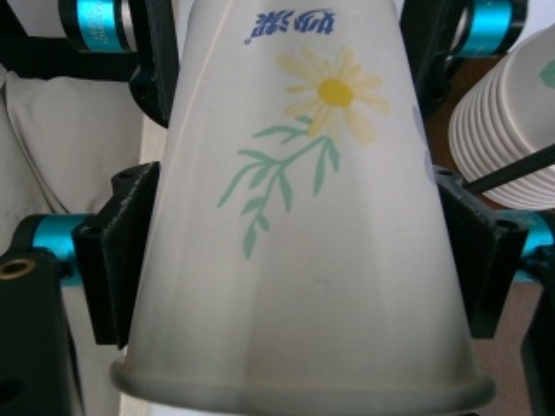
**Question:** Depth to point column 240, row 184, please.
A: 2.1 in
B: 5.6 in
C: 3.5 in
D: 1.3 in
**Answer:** A

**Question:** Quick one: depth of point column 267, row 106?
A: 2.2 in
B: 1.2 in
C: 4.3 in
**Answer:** A

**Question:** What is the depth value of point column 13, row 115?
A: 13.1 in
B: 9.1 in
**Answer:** A

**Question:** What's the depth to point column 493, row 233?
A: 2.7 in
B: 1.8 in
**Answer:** A

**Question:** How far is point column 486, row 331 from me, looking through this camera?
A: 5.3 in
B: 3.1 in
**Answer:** B

